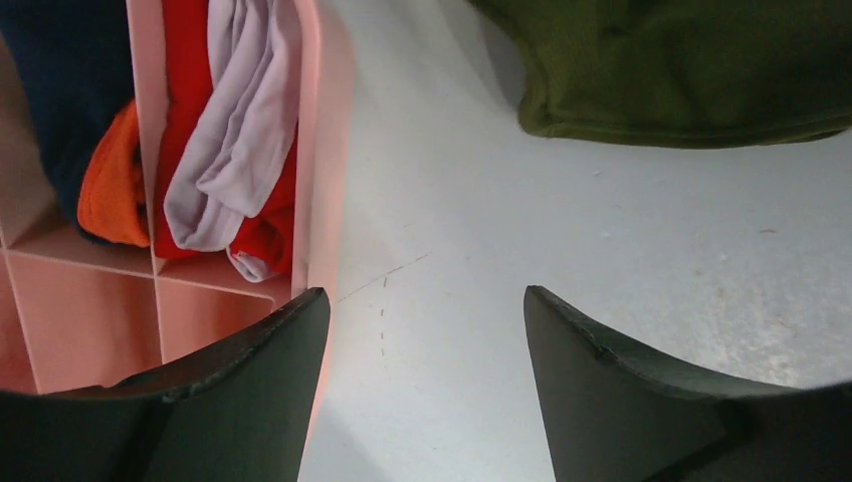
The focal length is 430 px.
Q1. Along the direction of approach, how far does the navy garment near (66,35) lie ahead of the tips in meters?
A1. 0.063 m

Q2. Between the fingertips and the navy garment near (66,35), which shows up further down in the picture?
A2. The fingertips

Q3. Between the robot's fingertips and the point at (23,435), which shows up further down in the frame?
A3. The point at (23,435)

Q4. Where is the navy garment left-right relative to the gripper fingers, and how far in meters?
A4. Left 0.119 m

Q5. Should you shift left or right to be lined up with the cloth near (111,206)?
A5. Left

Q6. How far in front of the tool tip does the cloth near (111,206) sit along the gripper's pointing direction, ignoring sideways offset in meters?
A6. 0.022 m

